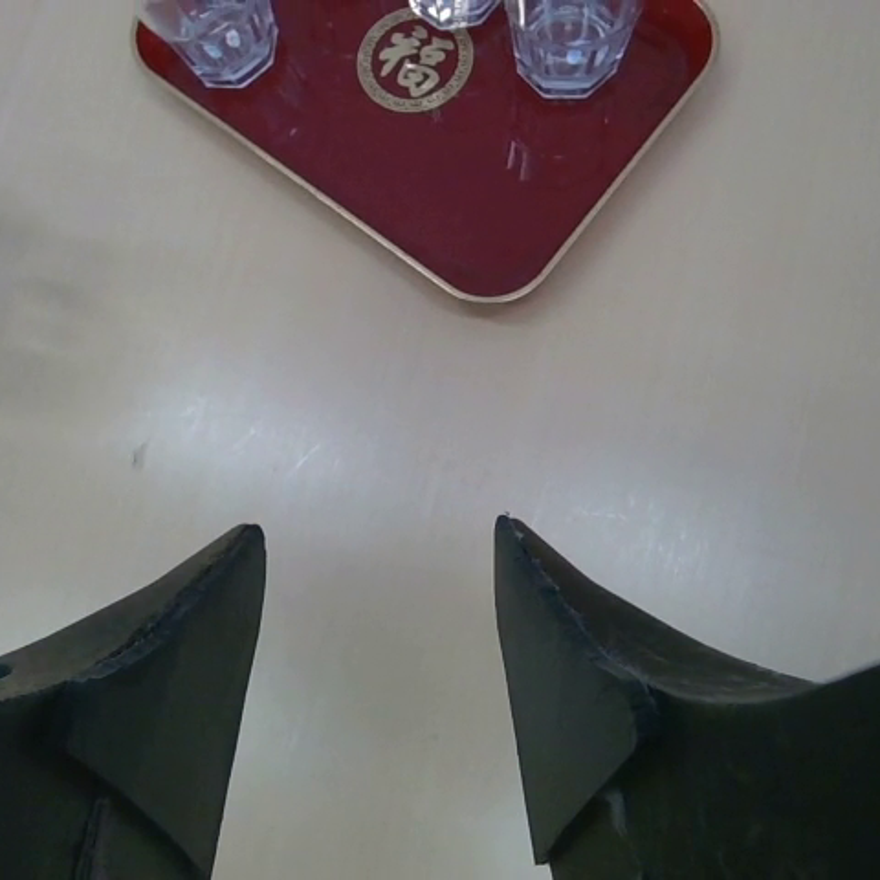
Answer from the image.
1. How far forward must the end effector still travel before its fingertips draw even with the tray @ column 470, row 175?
22.1 centimetres.
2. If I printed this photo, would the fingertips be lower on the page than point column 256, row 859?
No.
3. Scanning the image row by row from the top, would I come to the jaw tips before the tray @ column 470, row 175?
No.
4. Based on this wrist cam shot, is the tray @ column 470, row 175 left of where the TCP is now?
No.
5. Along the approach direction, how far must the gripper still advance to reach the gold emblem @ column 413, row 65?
27.3 centimetres.
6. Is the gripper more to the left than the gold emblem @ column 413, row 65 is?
Yes.
